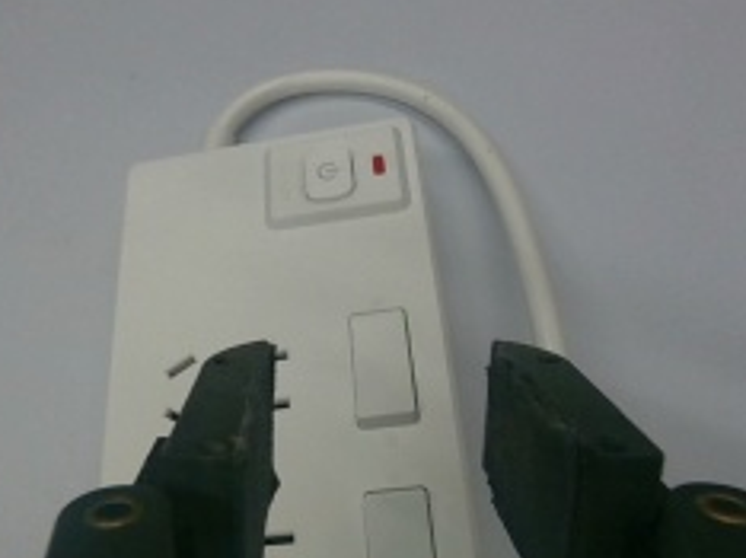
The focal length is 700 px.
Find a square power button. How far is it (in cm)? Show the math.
Position in the image: (333, 173)
Edge pixels: (269, 187), (401, 165)
Size in the image = √((401 - 269)² + (187 - 165)²) = 134 px
Actual size ≈ 3.7 cm
Distance from the camera = focal length × actual size / size in the image = 700 × 3.7 / 134 = 19.3 cm
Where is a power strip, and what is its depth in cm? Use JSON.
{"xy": [278, 253], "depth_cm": 18.4}
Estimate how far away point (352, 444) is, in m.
0.157
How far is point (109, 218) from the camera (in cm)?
23.2
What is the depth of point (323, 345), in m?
0.169
